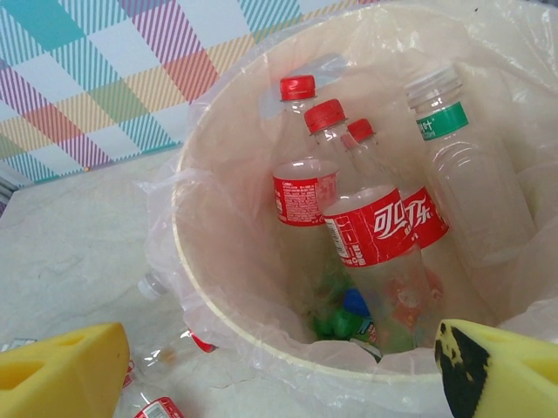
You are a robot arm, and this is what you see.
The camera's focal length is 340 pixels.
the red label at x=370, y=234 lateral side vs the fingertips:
right
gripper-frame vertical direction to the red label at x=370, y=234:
down
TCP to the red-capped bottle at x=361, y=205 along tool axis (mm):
161
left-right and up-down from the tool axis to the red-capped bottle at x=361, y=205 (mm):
right 62 and down 36
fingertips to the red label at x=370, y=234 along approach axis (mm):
152
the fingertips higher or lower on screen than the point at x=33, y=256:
lower
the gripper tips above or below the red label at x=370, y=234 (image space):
below
